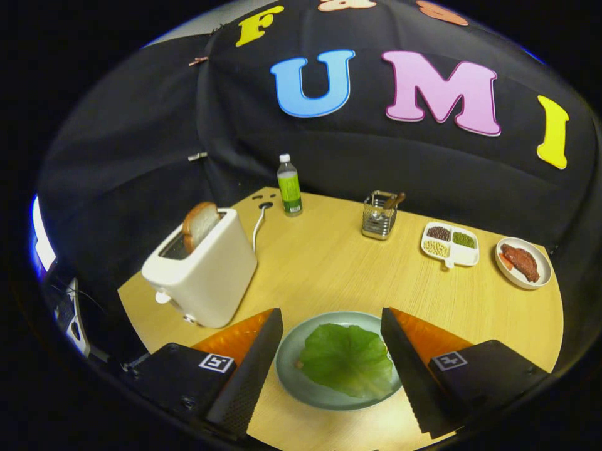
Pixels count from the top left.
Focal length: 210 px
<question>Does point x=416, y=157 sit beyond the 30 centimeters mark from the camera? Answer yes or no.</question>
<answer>yes</answer>
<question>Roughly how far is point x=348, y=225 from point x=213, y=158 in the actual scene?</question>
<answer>approximately 82.3 centimeters</answer>
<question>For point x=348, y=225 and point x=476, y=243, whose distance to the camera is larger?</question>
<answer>point x=348, y=225</answer>
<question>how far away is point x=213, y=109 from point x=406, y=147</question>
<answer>approximately 90.5 centimeters</answer>
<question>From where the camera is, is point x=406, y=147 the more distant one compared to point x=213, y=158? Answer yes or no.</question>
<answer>no</answer>
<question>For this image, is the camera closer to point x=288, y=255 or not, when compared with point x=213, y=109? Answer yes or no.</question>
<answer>yes</answer>
